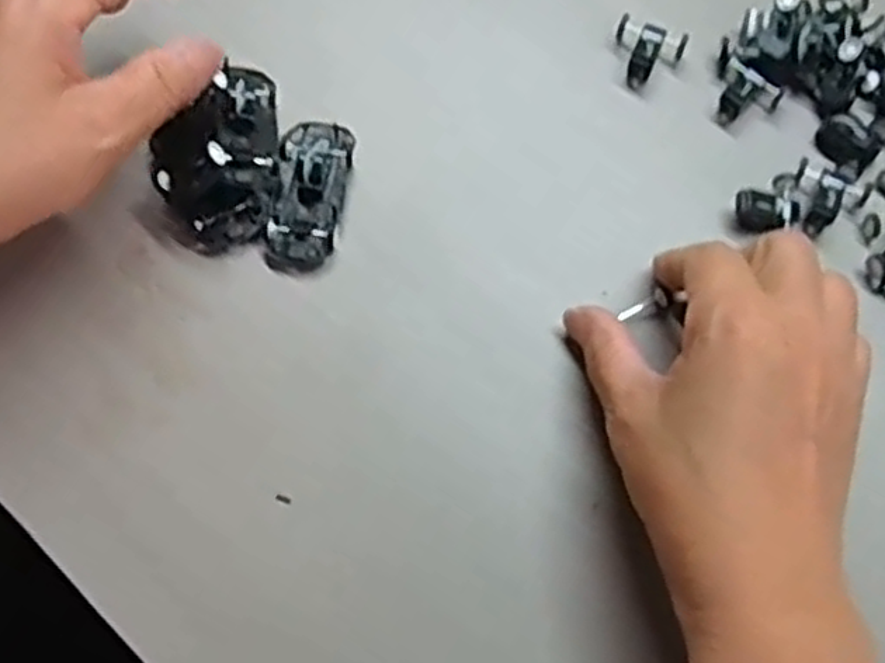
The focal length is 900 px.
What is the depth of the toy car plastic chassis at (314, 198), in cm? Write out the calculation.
Edge pixels: (324, 122), (294, 275)
Physical size ≈ 6.4 cm
Apparent size = sqrt((324 - 294)^2 + (275 - 122)^2) = 156 px
Depth = focal length * physical size / apparent size = 900 * 6.4 / 156 = 36.9 cm
